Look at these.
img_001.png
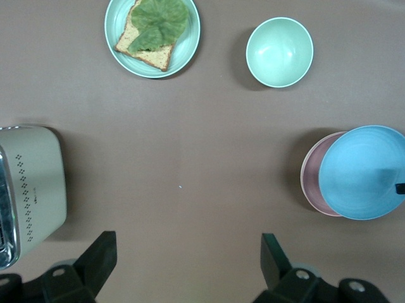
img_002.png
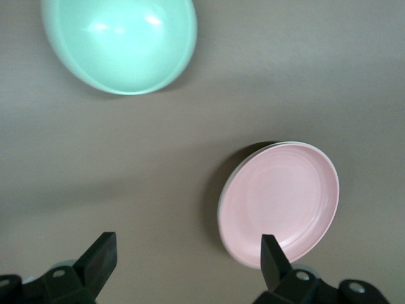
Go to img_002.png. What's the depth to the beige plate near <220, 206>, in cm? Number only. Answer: 34.1
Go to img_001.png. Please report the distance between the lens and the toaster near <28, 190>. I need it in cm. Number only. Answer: 44.8
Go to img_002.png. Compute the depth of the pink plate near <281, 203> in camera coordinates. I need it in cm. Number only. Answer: 37.8
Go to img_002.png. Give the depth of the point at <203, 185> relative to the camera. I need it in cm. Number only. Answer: 35.7
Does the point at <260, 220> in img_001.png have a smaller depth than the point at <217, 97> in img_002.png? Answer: No.
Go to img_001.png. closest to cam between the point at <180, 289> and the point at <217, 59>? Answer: point at <217, 59>
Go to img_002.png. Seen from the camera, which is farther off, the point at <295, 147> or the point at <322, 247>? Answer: point at <322, 247>
